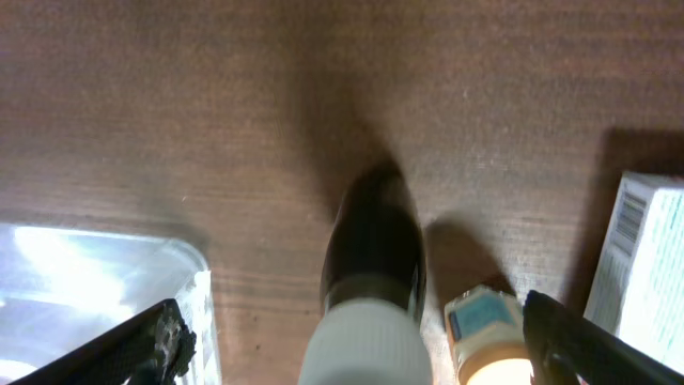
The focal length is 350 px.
Input: The white box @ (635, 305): nearer than 0.3 meters to the end effector's fingertips? Return a boolean.
Output: true
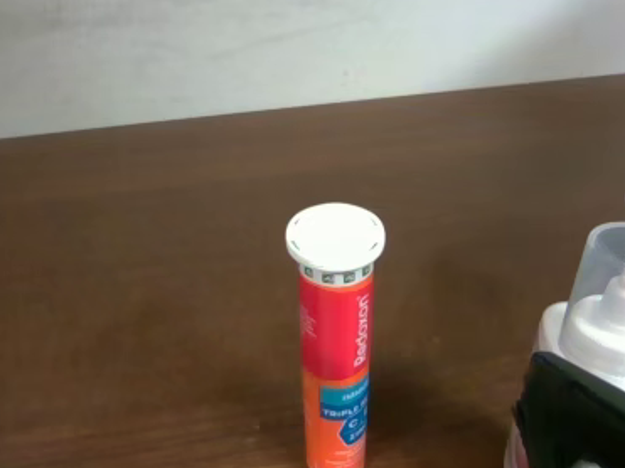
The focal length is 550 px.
Input: The white bottle: nearer than 0.07 meters to the end effector's fingertips? Return a boolean.
Output: false
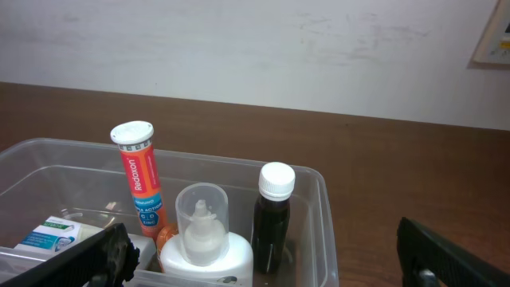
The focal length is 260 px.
Input: The dark bottle @ (272, 214): nearer than 0.23 meters to the end effector's fingertips? Return a boolean.
Output: true
